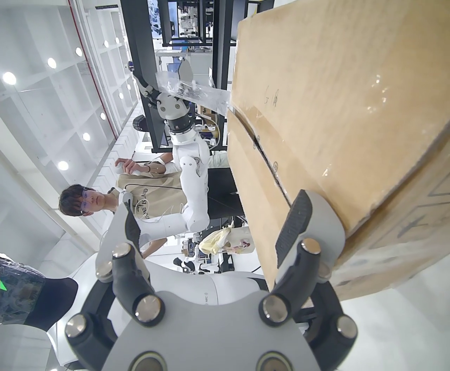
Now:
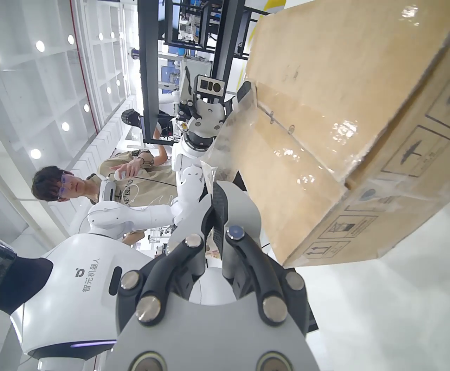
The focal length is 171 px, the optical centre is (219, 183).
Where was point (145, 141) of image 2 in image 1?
[153, 151]
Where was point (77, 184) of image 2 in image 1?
[97, 198]
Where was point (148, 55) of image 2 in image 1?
[143, 66]
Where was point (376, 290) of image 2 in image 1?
[390, 318]
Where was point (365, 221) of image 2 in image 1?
[363, 277]
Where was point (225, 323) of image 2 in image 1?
on the gripper
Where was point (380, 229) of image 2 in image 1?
[387, 275]
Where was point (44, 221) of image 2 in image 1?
[78, 226]
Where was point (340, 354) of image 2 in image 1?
out of view
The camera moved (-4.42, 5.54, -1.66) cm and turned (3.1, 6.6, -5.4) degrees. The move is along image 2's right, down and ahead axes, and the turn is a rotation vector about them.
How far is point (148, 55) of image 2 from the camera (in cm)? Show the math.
Match in image 1: (143, 66)
Lens distortion: too large to triangulate
Estimated depth ≈ 65.6 cm
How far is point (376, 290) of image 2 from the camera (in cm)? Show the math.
Match in image 1: (390, 318)
Lens distortion: too large to triangulate
Estimated depth ≈ 23.3 cm
